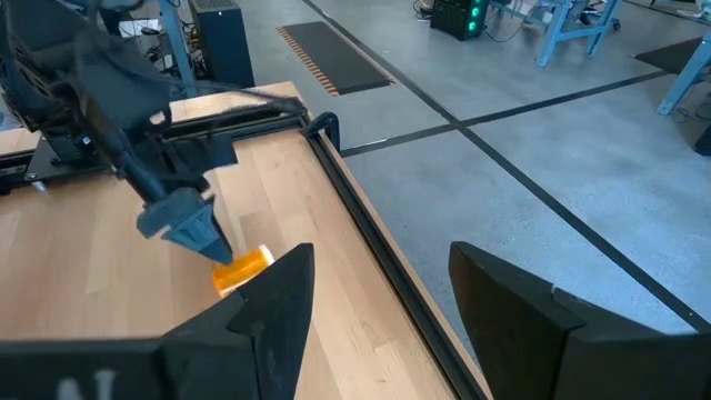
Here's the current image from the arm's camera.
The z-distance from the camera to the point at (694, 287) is 1303 mm.
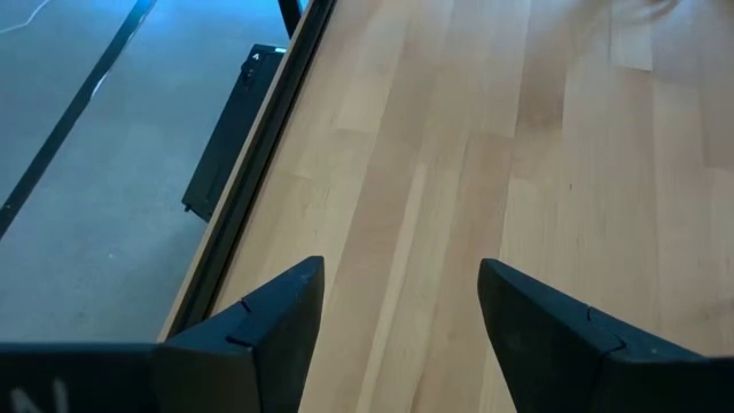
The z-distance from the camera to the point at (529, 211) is 385 mm.
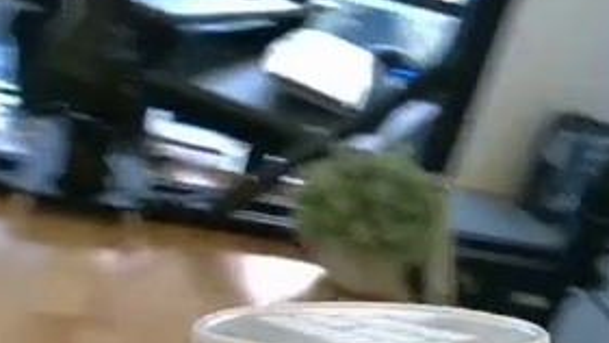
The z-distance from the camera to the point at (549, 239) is 952 mm.
